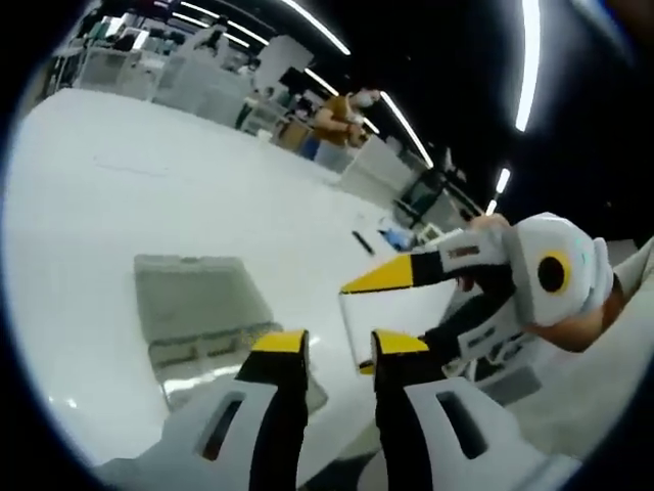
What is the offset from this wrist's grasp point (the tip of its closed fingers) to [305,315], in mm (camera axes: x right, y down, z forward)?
(-49, 79, 221)

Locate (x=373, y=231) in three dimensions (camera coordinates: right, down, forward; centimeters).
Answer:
(17.2, -3.0, 98.9)

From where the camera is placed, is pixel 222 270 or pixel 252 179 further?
pixel 252 179

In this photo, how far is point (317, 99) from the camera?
3.898 meters

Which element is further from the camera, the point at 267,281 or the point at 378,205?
the point at 378,205

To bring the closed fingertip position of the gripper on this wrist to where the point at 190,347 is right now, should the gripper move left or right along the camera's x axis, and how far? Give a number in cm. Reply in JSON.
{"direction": "left", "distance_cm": 14.4}

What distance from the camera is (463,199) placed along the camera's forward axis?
175.53 inches

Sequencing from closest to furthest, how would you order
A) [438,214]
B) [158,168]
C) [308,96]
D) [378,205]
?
[158,168]
[378,205]
[308,96]
[438,214]

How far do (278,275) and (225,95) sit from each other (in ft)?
3.736

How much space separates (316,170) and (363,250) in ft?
2.292

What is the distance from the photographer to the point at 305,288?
397 millimetres

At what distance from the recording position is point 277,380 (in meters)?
0.065

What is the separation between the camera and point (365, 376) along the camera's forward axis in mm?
309

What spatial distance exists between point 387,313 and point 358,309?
0.110 meters

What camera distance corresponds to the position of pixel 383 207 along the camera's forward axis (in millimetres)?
1711

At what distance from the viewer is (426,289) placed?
0.857 m

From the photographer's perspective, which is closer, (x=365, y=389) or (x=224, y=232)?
(x=365, y=389)

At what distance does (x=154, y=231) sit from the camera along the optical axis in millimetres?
250

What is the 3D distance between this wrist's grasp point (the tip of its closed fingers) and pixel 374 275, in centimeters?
3.9

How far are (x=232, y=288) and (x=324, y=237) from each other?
1.224 ft

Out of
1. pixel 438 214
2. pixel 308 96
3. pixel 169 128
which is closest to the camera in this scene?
pixel 169 128

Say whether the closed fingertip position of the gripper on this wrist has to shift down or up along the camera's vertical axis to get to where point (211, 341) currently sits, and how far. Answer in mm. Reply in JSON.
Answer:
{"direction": "down", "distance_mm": 57}

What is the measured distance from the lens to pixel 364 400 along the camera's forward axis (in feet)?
0.873

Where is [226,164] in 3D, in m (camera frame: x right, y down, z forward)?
(-0.332, -0.224, 0.572)

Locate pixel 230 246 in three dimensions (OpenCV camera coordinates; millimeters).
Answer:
(-186, 14, 352)

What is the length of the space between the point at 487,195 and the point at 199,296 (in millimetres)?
5671

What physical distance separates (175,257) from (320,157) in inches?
55.25
